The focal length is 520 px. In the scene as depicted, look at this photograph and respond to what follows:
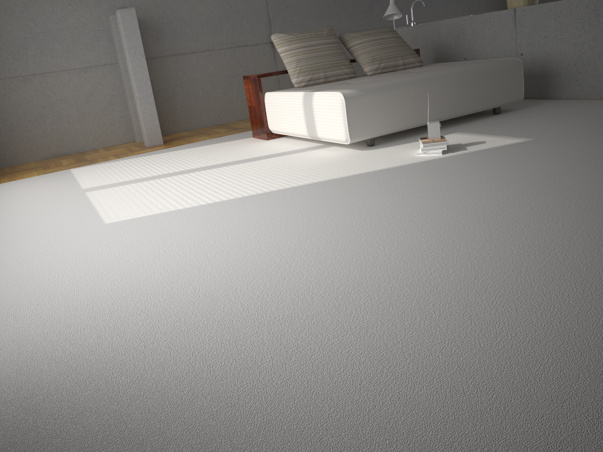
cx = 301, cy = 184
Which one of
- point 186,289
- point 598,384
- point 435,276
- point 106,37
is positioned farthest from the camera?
point 106,37

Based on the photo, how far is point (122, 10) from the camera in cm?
617

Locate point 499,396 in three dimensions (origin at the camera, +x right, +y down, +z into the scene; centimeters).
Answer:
(48, 52, 128)

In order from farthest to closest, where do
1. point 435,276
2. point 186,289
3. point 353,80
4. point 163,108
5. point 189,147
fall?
point 163,108 > point 189,147 > point 353,80 > point 186,289 > point 435,276

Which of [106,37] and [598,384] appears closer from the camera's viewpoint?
[598,384]

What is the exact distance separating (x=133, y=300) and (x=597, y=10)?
5.05 metres

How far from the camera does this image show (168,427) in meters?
1.34

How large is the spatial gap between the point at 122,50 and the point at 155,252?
16.0ft

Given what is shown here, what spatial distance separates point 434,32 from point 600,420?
21.2ft

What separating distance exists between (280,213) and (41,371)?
1.56 meters

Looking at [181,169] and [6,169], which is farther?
[6,169]

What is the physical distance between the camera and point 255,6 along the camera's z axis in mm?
7928

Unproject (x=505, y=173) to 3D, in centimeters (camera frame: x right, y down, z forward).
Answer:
(123, -6, 314)

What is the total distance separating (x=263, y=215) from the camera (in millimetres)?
3036

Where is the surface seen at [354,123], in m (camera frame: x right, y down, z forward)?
(0.44, -0.50, 4.33)

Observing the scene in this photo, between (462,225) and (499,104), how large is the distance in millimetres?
3079

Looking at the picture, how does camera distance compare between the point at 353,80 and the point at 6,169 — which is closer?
the point at 353,80

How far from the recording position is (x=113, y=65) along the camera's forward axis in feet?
23.3

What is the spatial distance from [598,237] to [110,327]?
6.33ft

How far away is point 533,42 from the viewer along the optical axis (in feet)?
18.7

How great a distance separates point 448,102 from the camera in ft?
15.7

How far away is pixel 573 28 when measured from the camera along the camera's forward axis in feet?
17.3

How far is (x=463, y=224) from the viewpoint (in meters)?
2.43
